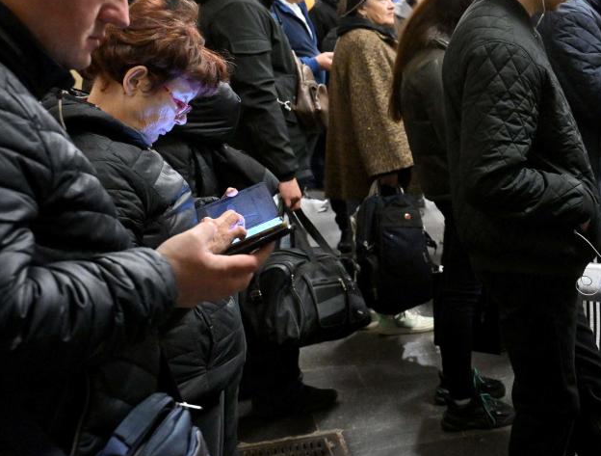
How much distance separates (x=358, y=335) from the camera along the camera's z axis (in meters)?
5.94

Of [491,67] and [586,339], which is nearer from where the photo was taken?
[491,67]

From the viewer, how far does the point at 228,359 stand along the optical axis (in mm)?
2749

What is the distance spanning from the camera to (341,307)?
13.7ft

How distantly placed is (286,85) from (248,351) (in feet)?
5.00

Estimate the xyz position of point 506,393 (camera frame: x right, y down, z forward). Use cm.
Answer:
(93, 75, 476)

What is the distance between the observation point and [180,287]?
160 centimetres

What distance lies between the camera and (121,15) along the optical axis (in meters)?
1.58

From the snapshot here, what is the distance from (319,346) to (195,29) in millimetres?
3365

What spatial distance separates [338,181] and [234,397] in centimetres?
257

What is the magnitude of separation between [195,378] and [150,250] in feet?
3.74

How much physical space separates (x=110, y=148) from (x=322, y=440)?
2483 mm

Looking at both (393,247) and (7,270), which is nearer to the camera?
(7,270)

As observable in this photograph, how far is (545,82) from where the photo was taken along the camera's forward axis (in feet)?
9.04

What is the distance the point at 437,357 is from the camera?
5.45m

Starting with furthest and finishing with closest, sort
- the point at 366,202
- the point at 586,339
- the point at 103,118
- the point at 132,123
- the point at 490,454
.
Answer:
the point at 366,202
the point at 490,454
the point at 586,339
the point at 132,123
the point at 103,118

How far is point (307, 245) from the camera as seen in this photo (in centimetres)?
444

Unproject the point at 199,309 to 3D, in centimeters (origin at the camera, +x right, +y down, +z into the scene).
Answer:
(-25, 20, 270)

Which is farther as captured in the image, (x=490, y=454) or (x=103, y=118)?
(x=490, y=454)

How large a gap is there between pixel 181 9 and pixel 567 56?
1.41m

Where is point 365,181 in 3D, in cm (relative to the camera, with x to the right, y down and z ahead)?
(33, -24, 545)

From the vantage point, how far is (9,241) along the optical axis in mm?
1350

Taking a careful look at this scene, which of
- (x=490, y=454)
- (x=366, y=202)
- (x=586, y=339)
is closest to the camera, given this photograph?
(x=586, y=339)
